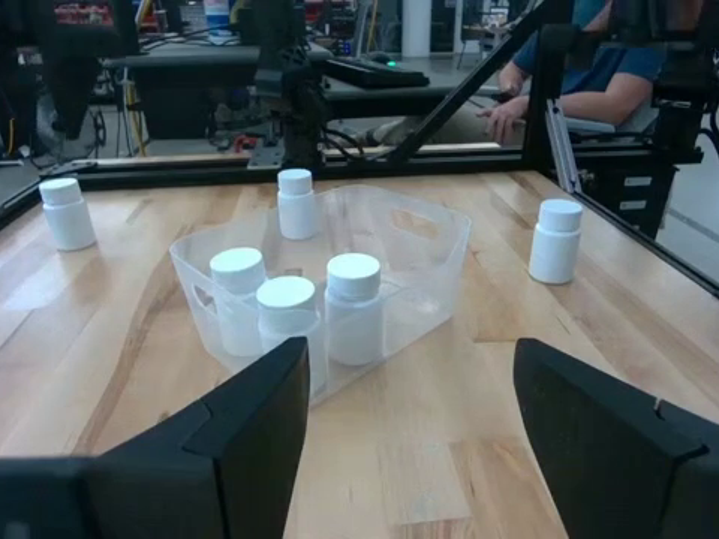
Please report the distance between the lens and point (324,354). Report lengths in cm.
Around 31.5 cm
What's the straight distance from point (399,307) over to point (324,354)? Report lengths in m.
Around 0.068 m
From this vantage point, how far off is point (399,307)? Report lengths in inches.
Around 13.8 in
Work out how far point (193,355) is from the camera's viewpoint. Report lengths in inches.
Around 14.6 in
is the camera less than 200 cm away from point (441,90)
Yes
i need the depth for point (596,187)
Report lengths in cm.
Around 77.2 cm
